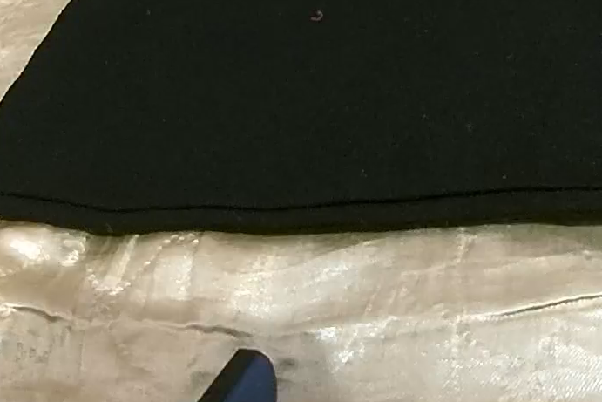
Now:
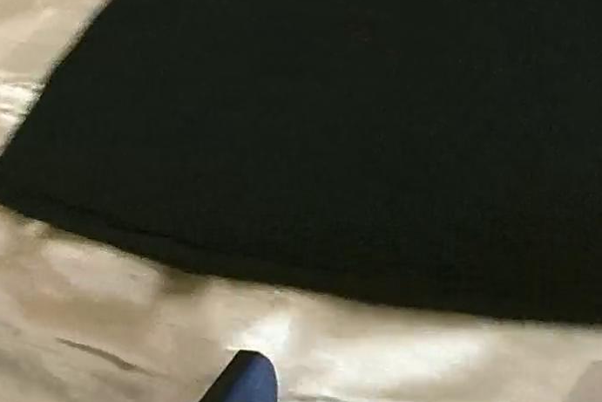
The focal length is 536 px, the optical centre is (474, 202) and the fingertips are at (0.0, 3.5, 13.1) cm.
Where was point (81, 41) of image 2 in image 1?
[28, 65]
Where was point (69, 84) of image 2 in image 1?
[23, 102]
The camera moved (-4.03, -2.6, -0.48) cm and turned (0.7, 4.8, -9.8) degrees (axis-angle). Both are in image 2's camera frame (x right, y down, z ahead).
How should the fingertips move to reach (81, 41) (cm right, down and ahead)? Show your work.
Same point in image 1: (28, 65)
Lens distortion: too large to triangulate
Depth by eye ≈ 15.0 cm
Right of the camera ≈ -14.3 cm
Down from the camera ≈ -5.9 cm
Offset = (right, down, depth) - fingertips = (-14.3, -5.9, 15.0) - (0.0, 3.5, 13.1) = (-14.3, -9.4, 1.9) cm
Between the fingers? no
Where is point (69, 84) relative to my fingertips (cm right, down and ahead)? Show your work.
Same point in image 1: (23, 102)
Lens distortion: too large to triangulate
Depth by eye ≈ 13.9 cm
Right of the camera ≈ -13.6 cm
Down from the camera ≈ -4.0 cm
Offset = (right, down, depth) - fingertips = (-13.6, -4.0, 13.9) - (0.0, 3.5, 13.1) = (-13.6, -7.5, 0.8) cm
Between the fingers? no
